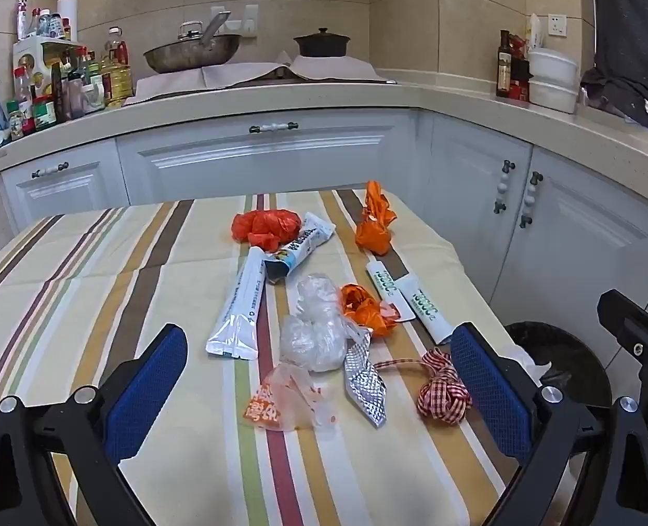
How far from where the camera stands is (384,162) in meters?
0.860

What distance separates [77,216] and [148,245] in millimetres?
264

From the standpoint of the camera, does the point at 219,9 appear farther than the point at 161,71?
Yes

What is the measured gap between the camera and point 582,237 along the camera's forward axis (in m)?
0.427

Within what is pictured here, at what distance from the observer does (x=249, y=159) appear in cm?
73.6

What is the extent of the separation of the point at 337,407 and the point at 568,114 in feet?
3.485

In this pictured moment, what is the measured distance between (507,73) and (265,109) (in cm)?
77.3

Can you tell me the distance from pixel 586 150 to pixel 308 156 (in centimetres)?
63.2

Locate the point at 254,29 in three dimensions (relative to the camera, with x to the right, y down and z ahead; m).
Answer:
(-0.264, -0.874, 0.956)

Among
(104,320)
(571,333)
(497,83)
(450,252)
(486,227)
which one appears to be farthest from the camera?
(497,83)

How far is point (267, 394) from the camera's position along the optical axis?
221mm

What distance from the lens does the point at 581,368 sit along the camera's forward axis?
411 mm

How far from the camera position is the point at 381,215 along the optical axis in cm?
38.7

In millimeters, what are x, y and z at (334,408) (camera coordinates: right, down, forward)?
(8, 106, 216)

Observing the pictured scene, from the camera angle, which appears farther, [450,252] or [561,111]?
[561,111]

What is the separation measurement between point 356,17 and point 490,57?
0.601m

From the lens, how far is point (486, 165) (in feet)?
2.049

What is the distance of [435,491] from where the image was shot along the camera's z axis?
0.511ft

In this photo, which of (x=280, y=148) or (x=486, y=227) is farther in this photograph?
(x=280, y=148)

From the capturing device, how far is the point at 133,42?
0.843m

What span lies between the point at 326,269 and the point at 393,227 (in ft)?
0.454

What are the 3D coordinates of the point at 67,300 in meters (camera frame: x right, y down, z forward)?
(-0.307, 0.052, 0.294)

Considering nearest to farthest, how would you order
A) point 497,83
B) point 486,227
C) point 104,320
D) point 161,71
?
point 104,320, point 486,227, point 161,71, point 497,83
